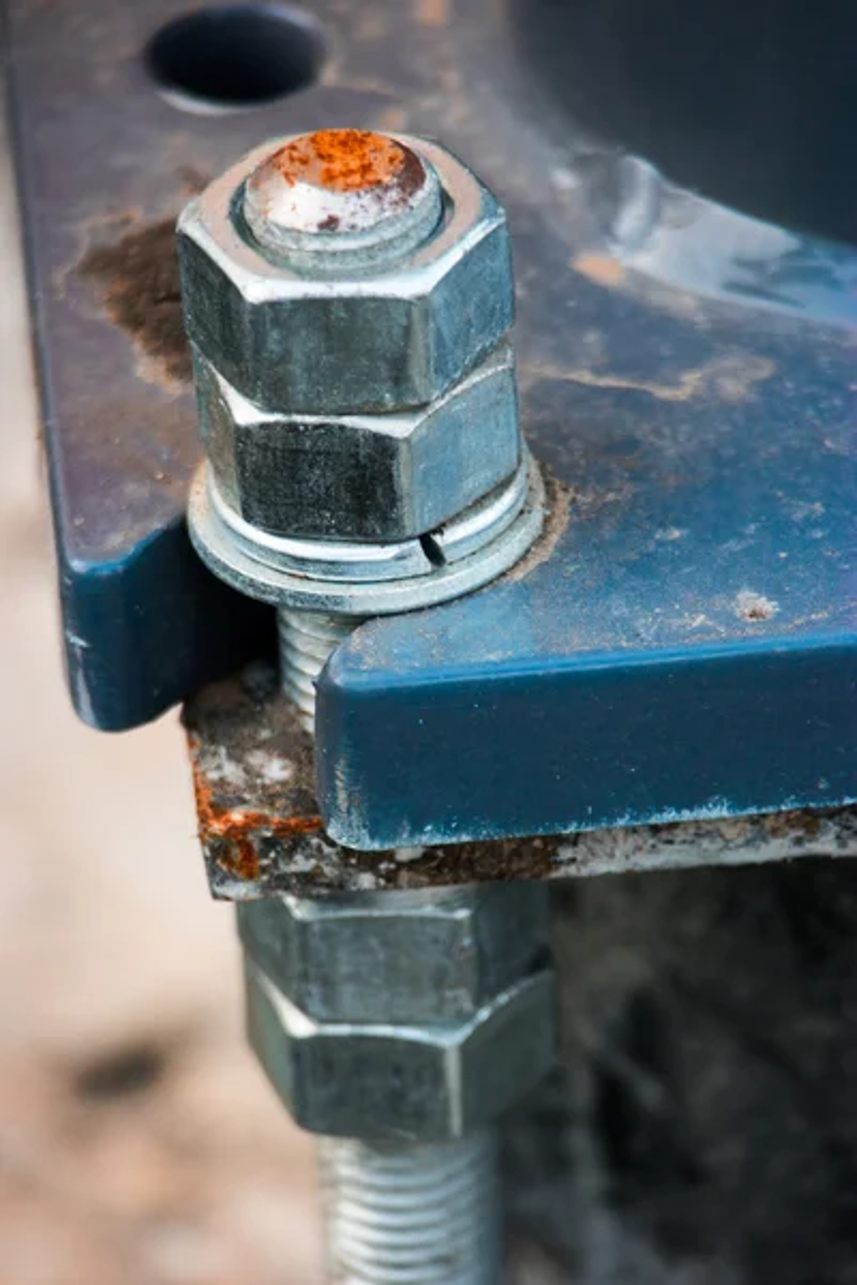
Question: Can I get the width of the large hex nut at (346,315)?
Answer: 3.8 cm

Question: i need the depth for the lower hex nut at (403,1063)
Answer: 49.0 cm

Question: How far from the camera would you say the large hex nut at (346,315) is?
Answer: 40.9 cm

Question: The bolt at (341,198) from the large hex nut at (346,315), distance?
Answer: 1.4 cm

